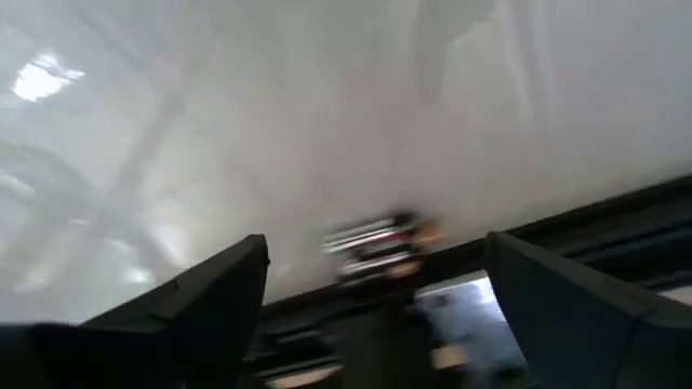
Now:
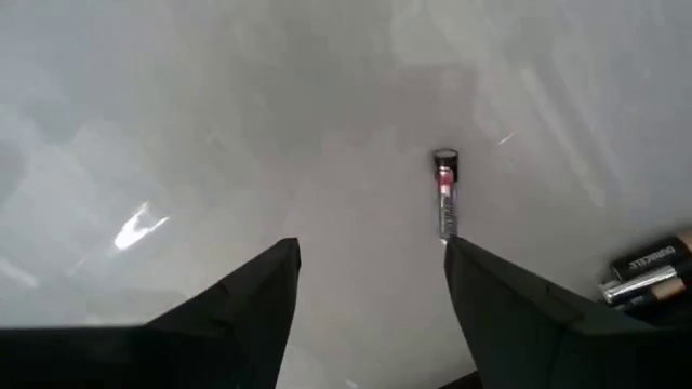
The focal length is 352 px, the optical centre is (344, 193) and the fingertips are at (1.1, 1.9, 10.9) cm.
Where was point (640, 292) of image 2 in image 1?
[375, 271]
